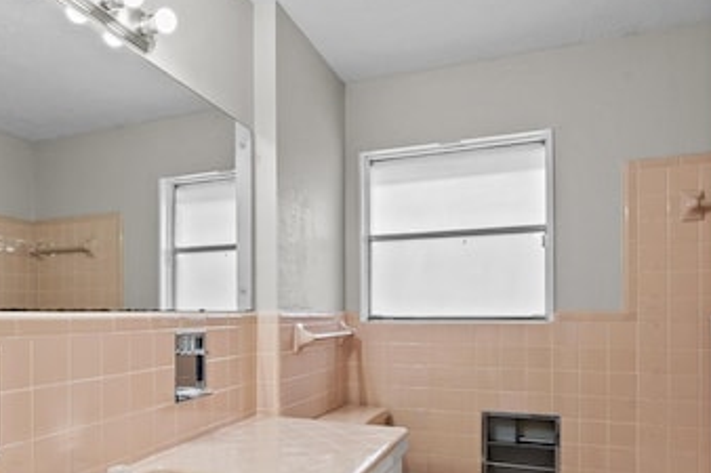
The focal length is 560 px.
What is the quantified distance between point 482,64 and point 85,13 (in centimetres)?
206

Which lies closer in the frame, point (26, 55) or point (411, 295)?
point (26, 55)

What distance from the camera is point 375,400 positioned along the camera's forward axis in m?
2.85

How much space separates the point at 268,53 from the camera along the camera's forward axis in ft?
7.60

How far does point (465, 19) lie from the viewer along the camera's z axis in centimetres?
264

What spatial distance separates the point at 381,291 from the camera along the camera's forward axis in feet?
9.94

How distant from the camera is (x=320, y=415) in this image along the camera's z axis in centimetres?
253

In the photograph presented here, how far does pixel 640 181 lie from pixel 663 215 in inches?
6.8

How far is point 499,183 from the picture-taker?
117 inches

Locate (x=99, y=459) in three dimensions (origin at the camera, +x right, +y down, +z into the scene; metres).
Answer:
(-0.60, 0.52, 1.17)

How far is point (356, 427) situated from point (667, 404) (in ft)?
4.86

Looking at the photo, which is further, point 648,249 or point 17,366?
point 648,249

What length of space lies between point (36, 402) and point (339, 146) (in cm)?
224

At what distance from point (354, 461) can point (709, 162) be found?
82.1 inches

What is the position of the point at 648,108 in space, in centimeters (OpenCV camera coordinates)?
(122, -52, 278)

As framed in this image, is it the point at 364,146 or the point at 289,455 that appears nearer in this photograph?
the point at 289,455

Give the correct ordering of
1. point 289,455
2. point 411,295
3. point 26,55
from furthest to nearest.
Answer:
point 411,295, point 289,455, point 26,55

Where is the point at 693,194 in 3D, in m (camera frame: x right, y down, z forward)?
(1.34, -0.14, 2.62)

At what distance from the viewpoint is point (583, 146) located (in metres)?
2.82

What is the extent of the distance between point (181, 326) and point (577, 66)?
86.7 inches

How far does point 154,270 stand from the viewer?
1.53 m

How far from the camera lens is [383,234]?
3052mm

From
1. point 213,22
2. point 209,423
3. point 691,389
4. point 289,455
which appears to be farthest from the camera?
point 691,389
